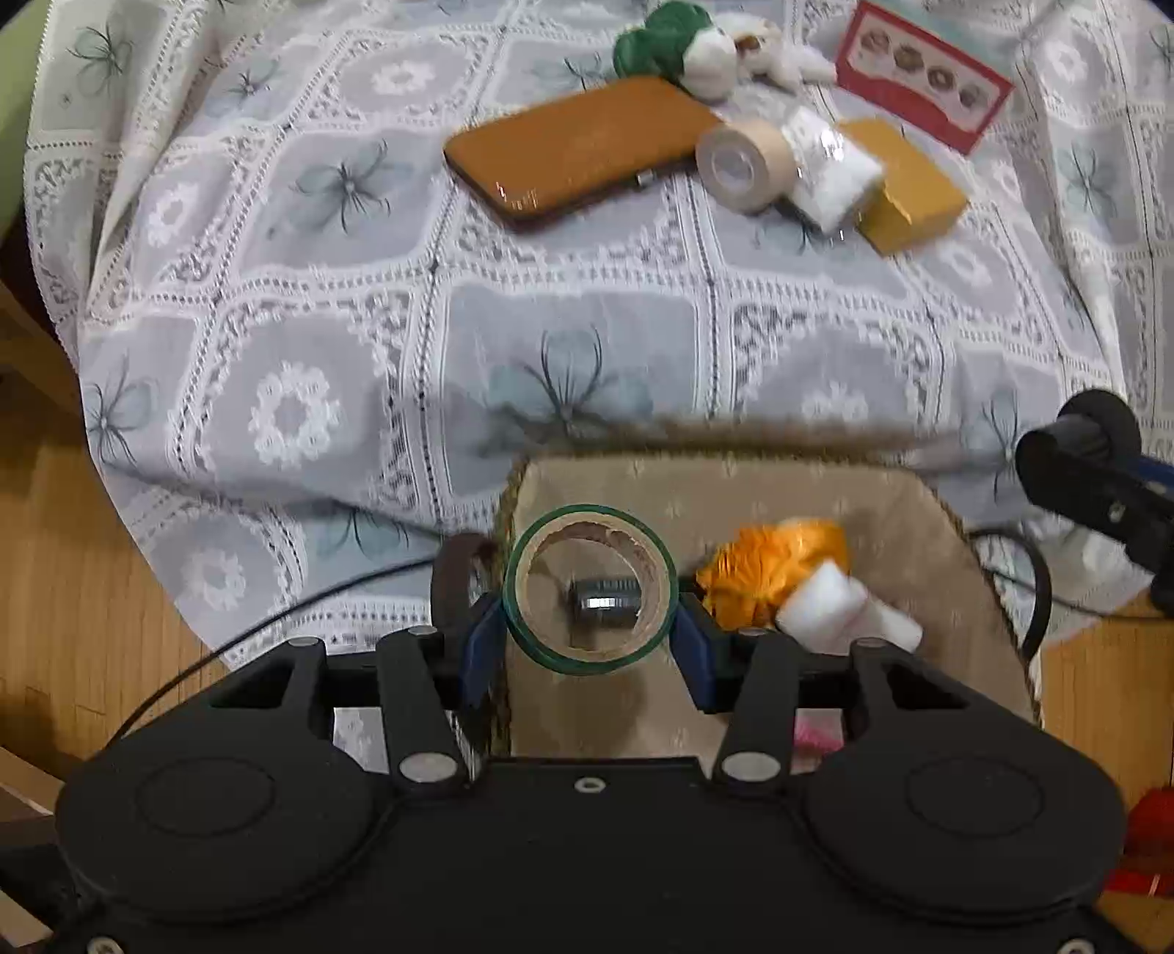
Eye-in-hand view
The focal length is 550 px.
closer to viewer the orange case vs the green tape roll @ (580, 521) - The green tape roll
line length the beige tape roll @ (748, 166) to the orange case @ (532, 164) - 106 millimetres
the green tape roll @ (580, 521) width across - 45 millimetres
the green tape roll @ (580, 521) to the gold box @ (919, 203) dist - 266 millimetres
